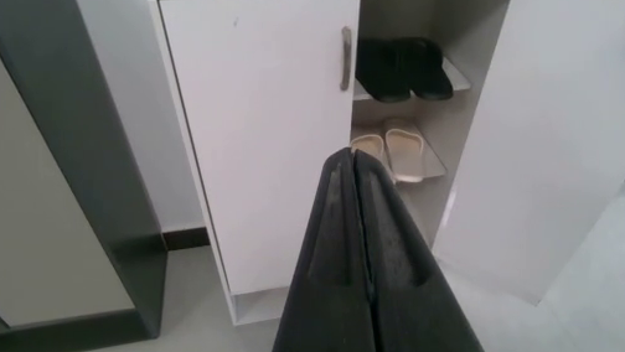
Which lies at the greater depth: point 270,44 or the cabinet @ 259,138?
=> The cabinet @ 259,138 is further.
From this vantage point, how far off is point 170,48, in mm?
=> Maybe 484 mm.
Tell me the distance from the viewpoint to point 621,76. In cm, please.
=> The camera is 53.9 cm from point 621,76.
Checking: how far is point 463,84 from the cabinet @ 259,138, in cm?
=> Roughly 36.1 cm.
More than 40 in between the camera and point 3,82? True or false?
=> false
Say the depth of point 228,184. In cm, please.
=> Around 63.5 cm.
